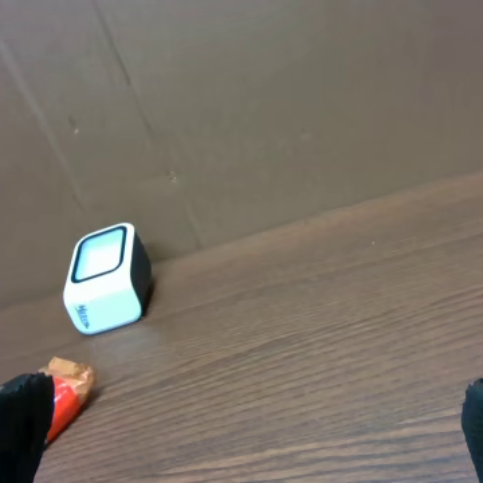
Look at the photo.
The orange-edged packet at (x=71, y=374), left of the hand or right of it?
left
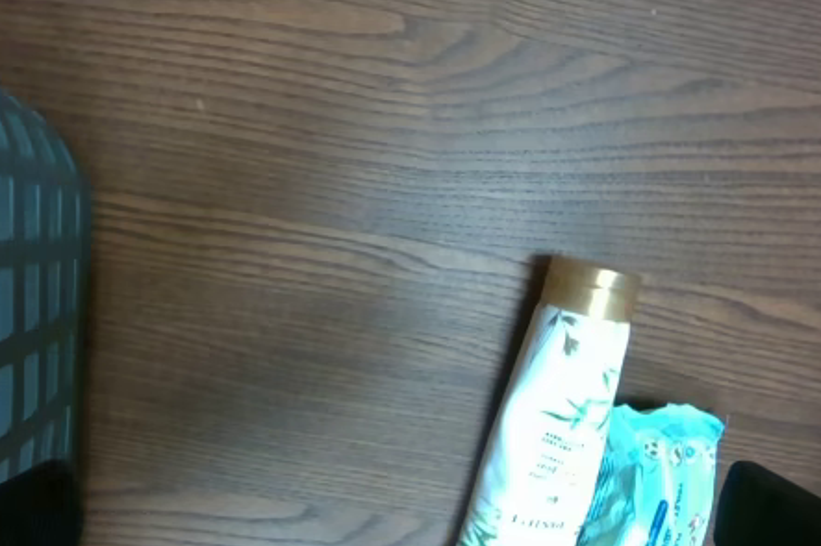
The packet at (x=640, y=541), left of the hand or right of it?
right
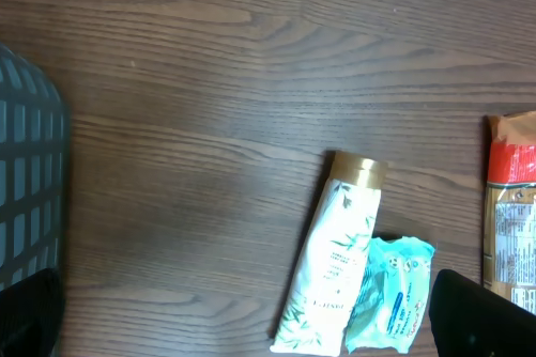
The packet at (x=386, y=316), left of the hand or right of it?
right
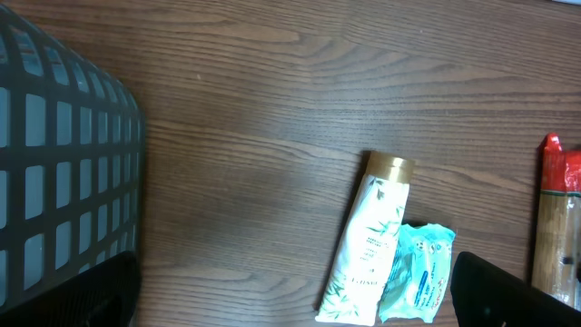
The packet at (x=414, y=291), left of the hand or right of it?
right
